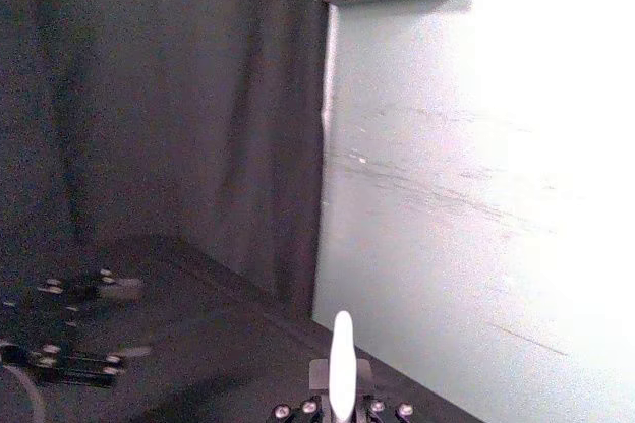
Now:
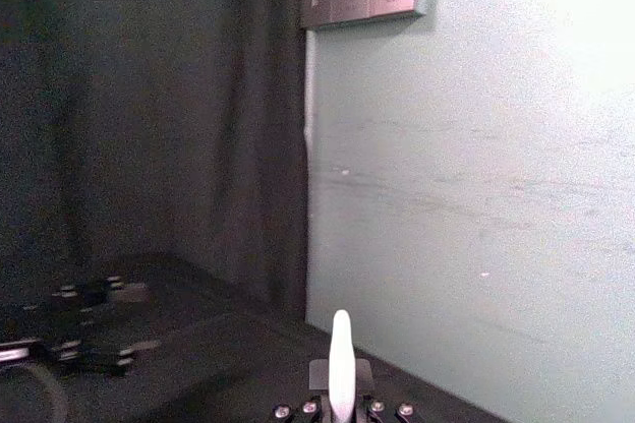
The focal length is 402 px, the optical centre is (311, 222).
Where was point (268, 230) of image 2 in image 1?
[276, 217]
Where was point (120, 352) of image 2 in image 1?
[106, 359]
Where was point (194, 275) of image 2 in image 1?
[197, 261]
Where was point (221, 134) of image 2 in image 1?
[232, 113]
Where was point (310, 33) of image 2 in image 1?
[334, 7]
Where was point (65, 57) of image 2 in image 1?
[67, 21]
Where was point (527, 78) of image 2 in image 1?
[573, 67]
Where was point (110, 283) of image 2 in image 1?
[102, 277]
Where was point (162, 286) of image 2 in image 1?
[162, 272]
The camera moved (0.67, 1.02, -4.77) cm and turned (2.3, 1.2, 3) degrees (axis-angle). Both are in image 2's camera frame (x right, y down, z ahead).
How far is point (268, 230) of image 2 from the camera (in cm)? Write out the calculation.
Match in image 1: (276, 217)
Lens distortion: small
Without the rotation = (276, 217) rotated by (-2.3, -1.2, -3) degrees = (268, 235)
Parallax in y = 235 − 230 = 5 px, too small to triangulate
Estimated depth ≈ 94.9 cm
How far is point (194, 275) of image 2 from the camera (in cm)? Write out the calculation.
Match in image 1: (197, 261)
Lens distortion: small
Without the rotation = (197, 261) rotated by (-2.3, -1.2, -3) degrees = (190, 284)
Parallax in y = 284 − 275 = 9 px, too small to triangulate
Estimated depth ≈ 76.9 cm
